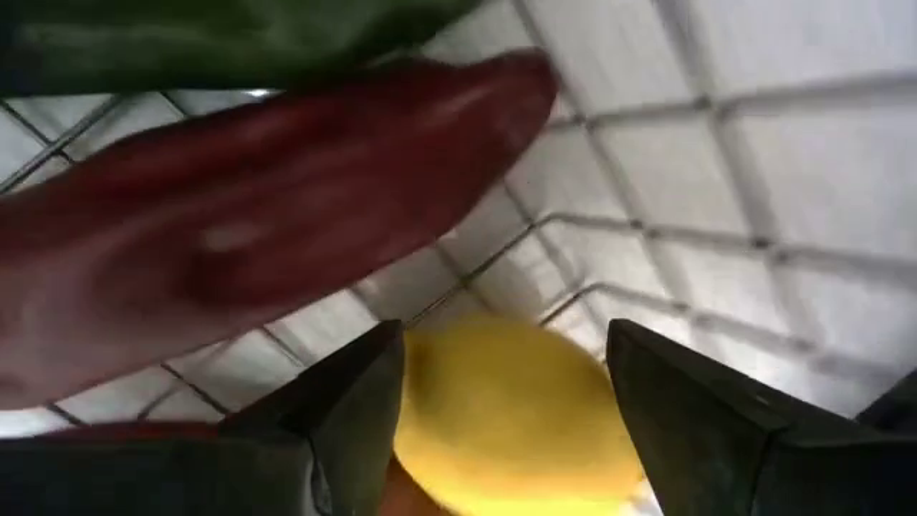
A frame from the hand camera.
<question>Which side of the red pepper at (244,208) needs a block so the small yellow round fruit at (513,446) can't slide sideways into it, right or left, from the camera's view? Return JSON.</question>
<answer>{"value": "right"}</answer>
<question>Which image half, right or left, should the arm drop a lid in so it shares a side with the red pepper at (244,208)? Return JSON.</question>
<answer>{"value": "left"}</answer>
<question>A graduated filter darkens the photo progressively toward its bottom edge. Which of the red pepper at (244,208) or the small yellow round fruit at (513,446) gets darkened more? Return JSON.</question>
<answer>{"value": "the small yellow round fruit"}</answer>
